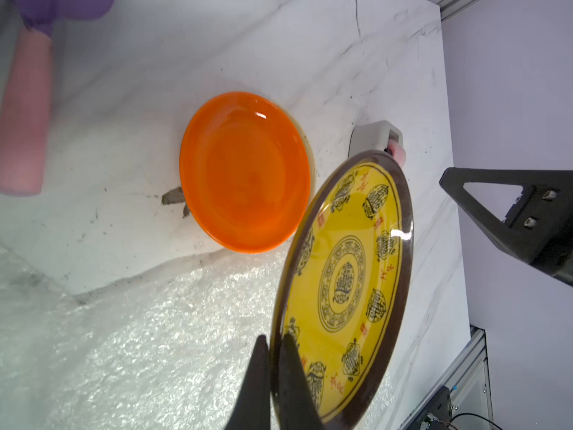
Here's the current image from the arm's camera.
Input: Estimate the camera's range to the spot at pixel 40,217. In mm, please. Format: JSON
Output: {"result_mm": 172}
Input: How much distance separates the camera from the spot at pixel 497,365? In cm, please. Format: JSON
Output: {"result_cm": 62.2}
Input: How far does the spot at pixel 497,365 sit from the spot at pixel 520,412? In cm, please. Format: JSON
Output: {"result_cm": 11.3}
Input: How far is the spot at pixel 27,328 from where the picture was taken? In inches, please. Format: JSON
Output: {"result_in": 6.6}
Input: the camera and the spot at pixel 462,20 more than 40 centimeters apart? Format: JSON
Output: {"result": true}
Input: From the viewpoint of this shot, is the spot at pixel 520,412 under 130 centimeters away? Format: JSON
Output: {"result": true}
